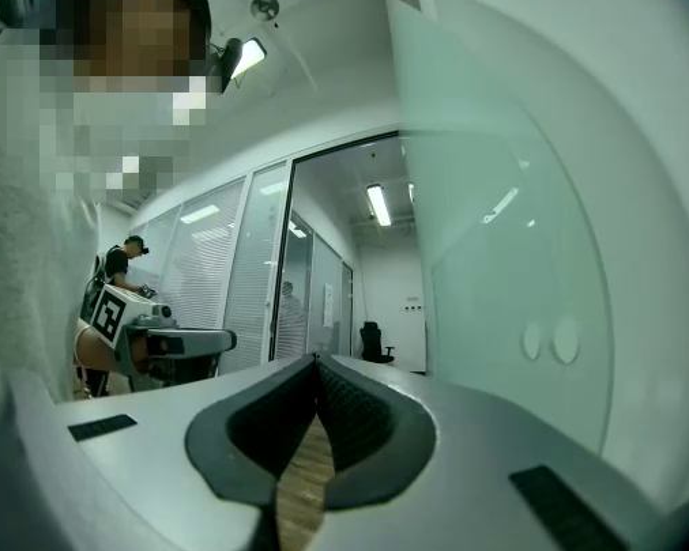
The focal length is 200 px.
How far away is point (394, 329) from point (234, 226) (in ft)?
12.07

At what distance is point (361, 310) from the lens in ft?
14.61

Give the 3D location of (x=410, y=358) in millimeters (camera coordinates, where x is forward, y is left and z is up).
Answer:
(3968, -1318, -1642)

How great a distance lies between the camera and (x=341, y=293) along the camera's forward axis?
3748mm

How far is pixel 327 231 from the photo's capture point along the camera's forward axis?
341.4 centimetres

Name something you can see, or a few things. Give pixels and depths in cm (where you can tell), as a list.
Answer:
- door [501, 202]
- black office chair [373, 342]: 411.0 cm

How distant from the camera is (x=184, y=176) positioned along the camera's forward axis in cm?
222.8

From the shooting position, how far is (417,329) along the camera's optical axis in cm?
406.1

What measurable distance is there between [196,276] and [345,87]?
7.363 ft

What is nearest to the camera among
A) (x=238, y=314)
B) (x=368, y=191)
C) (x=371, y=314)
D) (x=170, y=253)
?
(x=238, y=314)

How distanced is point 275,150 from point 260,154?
0.625 feet

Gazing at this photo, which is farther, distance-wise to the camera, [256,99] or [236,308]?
[256,99]

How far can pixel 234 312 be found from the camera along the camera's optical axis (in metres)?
1.27

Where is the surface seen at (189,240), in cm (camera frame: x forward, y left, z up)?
(172.3, 157.1, 33.6)

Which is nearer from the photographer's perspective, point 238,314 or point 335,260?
point 238,314

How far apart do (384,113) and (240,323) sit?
180.2 centimetres

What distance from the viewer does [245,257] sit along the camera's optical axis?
1358mm

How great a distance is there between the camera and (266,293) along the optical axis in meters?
1.21
